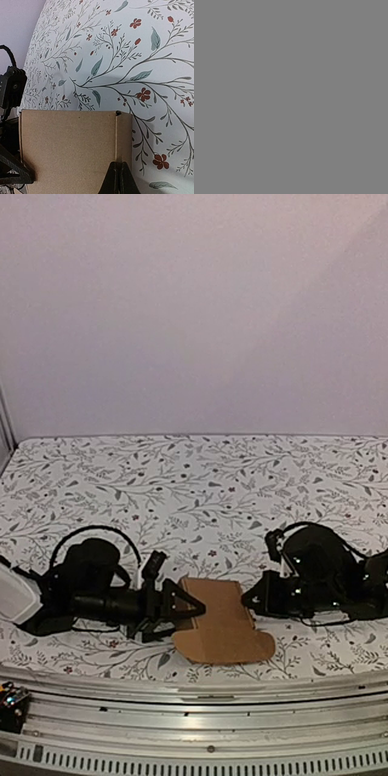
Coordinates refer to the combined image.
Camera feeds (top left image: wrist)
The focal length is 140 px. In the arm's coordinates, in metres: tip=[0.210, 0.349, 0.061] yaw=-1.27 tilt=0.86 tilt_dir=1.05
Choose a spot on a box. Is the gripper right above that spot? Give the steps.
Box: at (68, 150)
Spot straight below the gripper: (123, 164)
Gap right in the picture ≈ -0.032 m
Gap up in the picture ≈ 0.012 m
Picture right, in the arm's axes = (cos(yaw), sin(yaw)) = (cos(-1.27), sin(-1.27)) = (0.296, -0.955)
Picture up, in the arm's axes = (-sin(yaw), cos(yaw)) = (0.955, 0.296)
Move = gap right × picture right + gap up × picture up = -0.032 × (0.296, -0.955) + 0.012 × (0.955, 0.296) = (0.002, 0.034) m
Goal = tip + move = (0.210, 0.349) + (0.002, 0.034) = (0.212, 0.383) m
Distance to move = √(0.002² + 0.034²) = 0.034 m
Lined up (within 0.02 m)? 0.034 ≥ 0.02, so no
